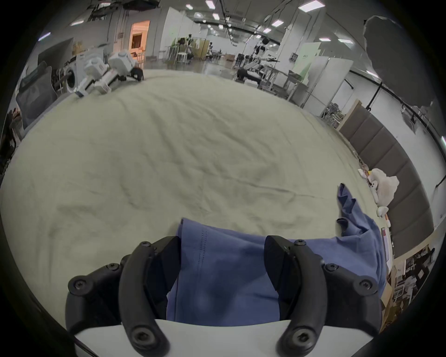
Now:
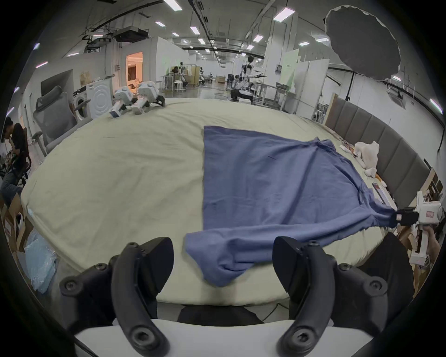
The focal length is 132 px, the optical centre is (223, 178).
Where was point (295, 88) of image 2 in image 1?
[308, 80]
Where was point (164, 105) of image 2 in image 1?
[141, 80]
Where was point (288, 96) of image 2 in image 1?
[299, 87]
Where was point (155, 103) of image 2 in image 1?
[130, 77]
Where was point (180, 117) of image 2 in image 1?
[145, 101]
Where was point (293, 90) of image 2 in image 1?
[306, 82]
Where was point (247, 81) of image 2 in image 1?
[257, 63]
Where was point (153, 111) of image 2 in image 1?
[121, 89]
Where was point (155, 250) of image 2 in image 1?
on the gripper
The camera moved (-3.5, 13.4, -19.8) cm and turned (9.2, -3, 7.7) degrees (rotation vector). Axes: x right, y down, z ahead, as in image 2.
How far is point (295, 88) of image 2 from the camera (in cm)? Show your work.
Match in image 1: (308, 80)
Lens distortion: too large to triangulate
Depth by eye ≈ 281.1 cm
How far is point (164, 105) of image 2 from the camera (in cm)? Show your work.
Match in image 1: (141, 80)
Lens distortion: too large to triangulate
Depth by eye ≈ 68.2 cm
